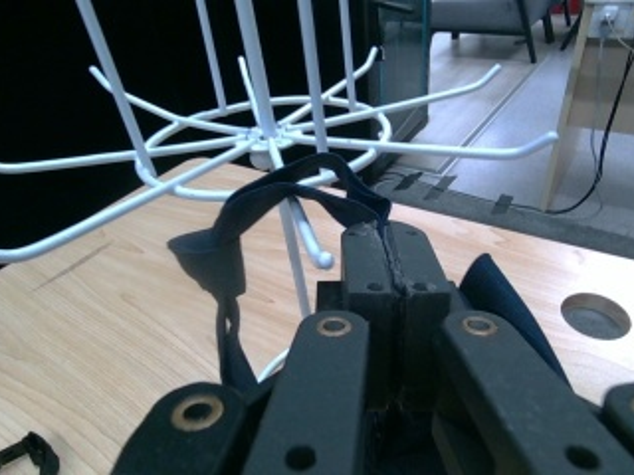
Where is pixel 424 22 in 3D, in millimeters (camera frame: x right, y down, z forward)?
(432, -858, 1685)

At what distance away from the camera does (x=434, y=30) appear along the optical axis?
8.652 ft

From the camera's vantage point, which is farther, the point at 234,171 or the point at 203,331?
the point at 234,171

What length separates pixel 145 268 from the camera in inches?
17.78

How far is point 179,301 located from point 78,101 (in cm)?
79.9

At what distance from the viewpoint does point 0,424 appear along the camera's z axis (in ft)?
1.07

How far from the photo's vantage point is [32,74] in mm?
895

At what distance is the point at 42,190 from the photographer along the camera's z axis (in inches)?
38.58

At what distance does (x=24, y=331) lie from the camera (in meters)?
0.40

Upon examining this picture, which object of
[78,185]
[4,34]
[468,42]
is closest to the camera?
[4,34]

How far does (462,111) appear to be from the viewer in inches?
85.71

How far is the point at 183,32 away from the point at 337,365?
1314 millimetres

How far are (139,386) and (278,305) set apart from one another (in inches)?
4.85

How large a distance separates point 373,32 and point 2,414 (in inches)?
53.24

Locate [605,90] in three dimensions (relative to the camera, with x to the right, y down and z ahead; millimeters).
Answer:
(803, -411, 1139)

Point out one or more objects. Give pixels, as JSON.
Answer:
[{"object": "strap", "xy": [268, 202]}]

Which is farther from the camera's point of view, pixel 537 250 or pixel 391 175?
pixel 391 175

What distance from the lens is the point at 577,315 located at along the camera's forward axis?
0.33 meters
